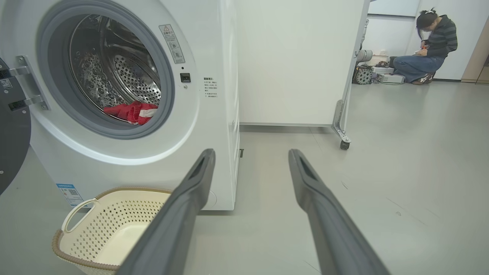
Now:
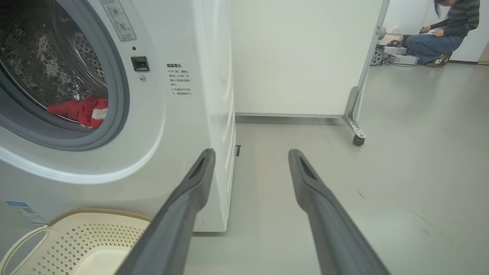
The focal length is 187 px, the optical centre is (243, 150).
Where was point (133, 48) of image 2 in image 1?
[182, 67]
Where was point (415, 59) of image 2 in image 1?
[402, 77]
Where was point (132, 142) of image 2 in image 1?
[170, 132]
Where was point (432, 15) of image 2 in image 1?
[415, 39]
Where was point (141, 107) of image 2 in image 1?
[181, 107]
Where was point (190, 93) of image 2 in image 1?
[216, 96]
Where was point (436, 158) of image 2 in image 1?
[413, 160]
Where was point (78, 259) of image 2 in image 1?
[113, 231]
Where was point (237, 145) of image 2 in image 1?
[241, 149]
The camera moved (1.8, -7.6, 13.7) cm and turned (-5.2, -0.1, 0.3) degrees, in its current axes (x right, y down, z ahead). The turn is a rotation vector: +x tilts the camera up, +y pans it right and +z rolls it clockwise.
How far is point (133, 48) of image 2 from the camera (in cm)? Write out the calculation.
In image 1: (182, 67)
Lens distortion: small
Without the rotation = (182, 67) rotated by (5.2, 0.1, -0.3) degrees = (179, 46)
Disparity in x = 179 - 133 = 46 px
Pixels from centre = 179 - 243 = -64 px
Depth = (focal length * move right - pixels from centre * move ahead) / disparity = (187 * 1.8 - (-64) * 13.7) / 46 = (336.6 - (-876.8)) / 46 = 1213.4 / 46 = 26.4 cm
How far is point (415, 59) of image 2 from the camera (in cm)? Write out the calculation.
In image 1: (402, 77)
Lens distortion: too large to triangulate
Depth by eye ~ 221.7 cm
